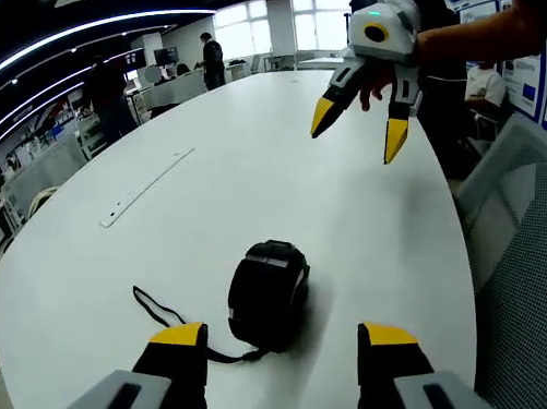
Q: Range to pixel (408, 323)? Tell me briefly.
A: Pixel (408, 323) sits 17.0 cm from the camera.
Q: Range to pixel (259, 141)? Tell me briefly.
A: Pixel (259, 141) sits 52.9 cm from the camera.
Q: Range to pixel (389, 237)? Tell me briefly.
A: Pixel (389, 237) sits 25.7 cm from the camera.
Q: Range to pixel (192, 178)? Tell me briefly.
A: Pixel (192, 178) sits 43.4 cm from the camera.
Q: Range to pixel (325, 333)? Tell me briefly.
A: Pixel (325, 333) sits 18.1 cm from the camera.
